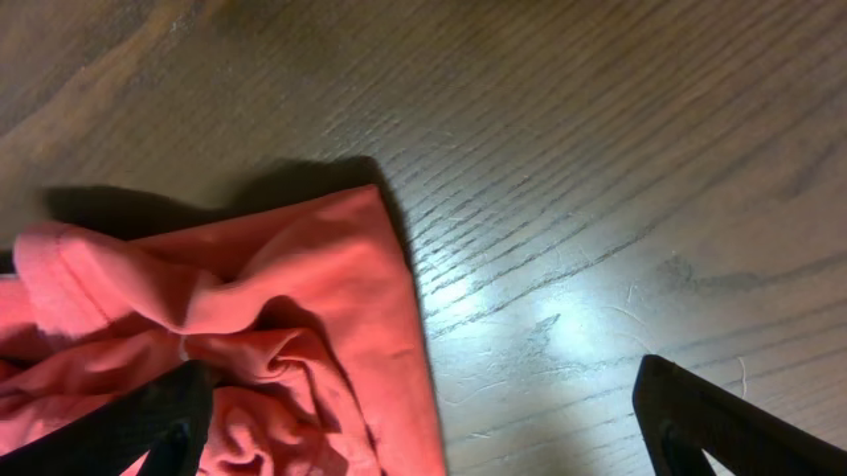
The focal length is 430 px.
[request] From the wrist camera view, is the red fabric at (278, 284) on the gripper's left side?
[A] Yes [B] No
[reply] A
[request] how much further forward from the fingertips to the red fabric
[A] 8 cm [B] 4 cm
[reply] A
